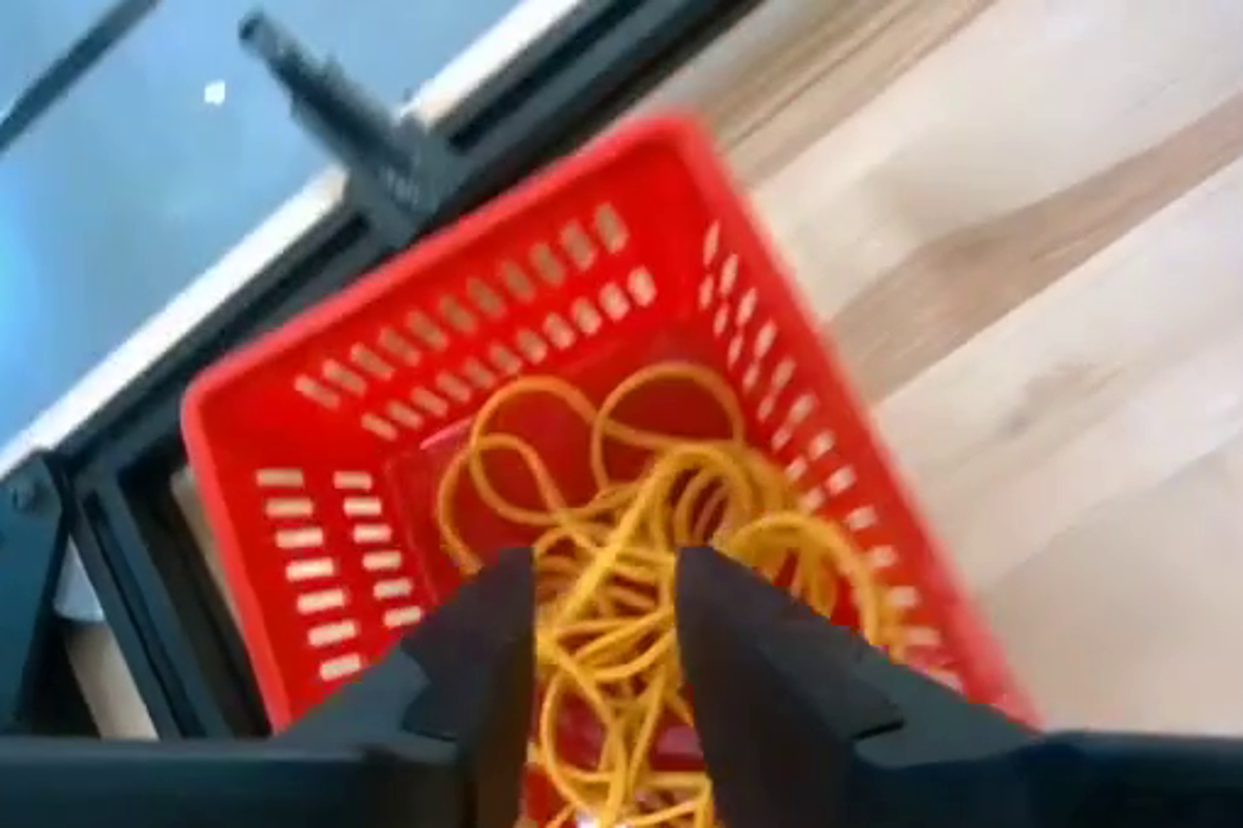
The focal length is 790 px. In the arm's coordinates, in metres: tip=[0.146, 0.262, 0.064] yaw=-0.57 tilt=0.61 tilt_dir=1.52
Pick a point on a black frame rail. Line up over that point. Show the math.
Black frame rail: at (123, 487)
Spot straight below the gripper: (696, 584)
Offset right in the picture ~ -0.145 m
Offset up in the picture ~ 0.026 m
Picture right, in the arm's axes = (cos(yaw), sin(yaw)) = (cos(-0.57), sin(-0.57)) = (0.842, -0.540)
Picture up, in the arm's axes = (-sin(yaw), cos(yaw)) = (0.540, 0.842)
Move = offset right * picture right + offset up * picture up = -0.145 * (0.842, -0.540) + 0.026 * (0.540, 0.842) = (-0.108, 0.100) m
Target = tip + move = (0.146, 0.262) + (-0.108, 0.100) = (0.038, 0.362) m
Length of the move = sqrt((-0.108)**2 + 0.100**2) = 0.147 m
Lined up to begin with (within 0.02 m)? 0.147 >= 0.02, so no
